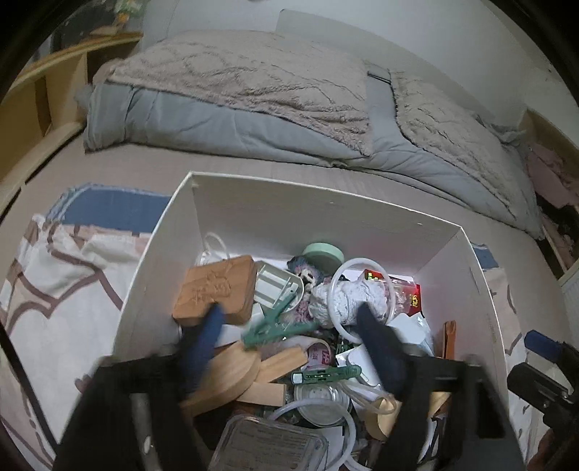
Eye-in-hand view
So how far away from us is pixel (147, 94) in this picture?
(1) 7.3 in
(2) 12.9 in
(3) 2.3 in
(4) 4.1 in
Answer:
(2)
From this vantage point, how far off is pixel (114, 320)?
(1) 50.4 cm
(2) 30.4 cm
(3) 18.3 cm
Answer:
(3)
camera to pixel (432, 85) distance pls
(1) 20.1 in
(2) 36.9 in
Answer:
(1)
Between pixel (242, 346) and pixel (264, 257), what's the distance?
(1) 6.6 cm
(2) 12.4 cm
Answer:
(2)
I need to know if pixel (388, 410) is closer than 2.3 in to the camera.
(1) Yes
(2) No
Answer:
(2)
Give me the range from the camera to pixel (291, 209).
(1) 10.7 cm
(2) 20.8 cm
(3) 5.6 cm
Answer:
(2)
